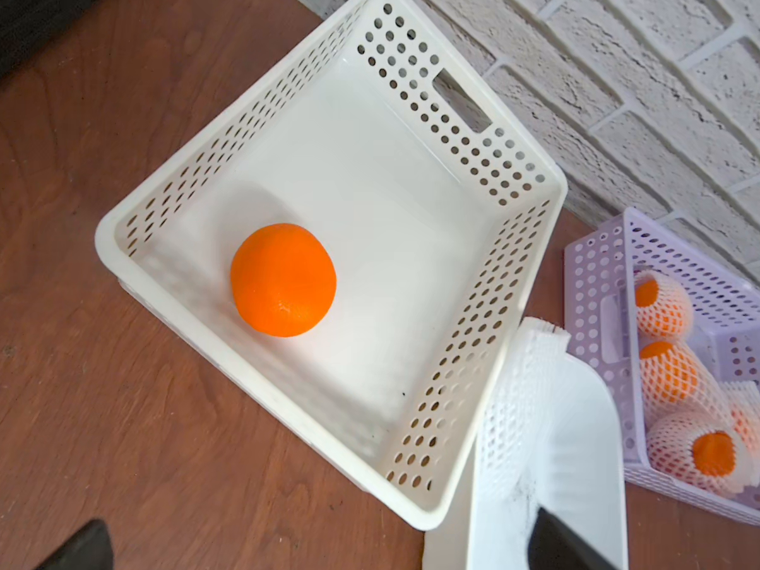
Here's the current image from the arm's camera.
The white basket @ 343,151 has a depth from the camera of 41.0 centimetres.
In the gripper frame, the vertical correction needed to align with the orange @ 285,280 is 3.8 centimetres down.
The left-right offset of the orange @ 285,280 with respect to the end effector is 2.7 centimetres to the left.
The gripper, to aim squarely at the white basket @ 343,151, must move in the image up.
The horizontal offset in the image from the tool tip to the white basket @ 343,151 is 1.9 centimetres to the right.
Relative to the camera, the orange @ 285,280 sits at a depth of 29.0 centimetres.
